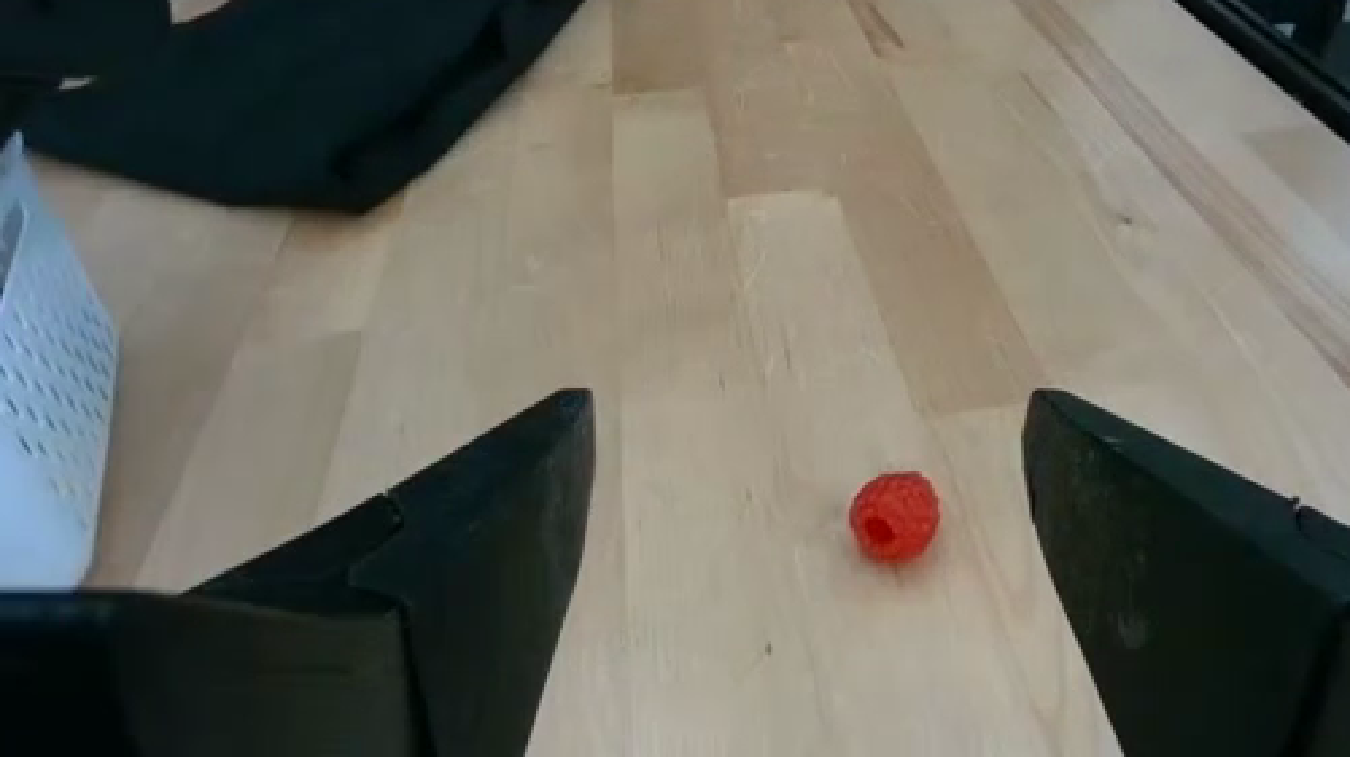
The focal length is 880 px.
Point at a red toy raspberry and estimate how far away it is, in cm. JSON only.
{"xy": [893, 515], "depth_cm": 23.1}
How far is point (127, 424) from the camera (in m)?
0.291
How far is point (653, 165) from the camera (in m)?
0.396
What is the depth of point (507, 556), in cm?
7.7
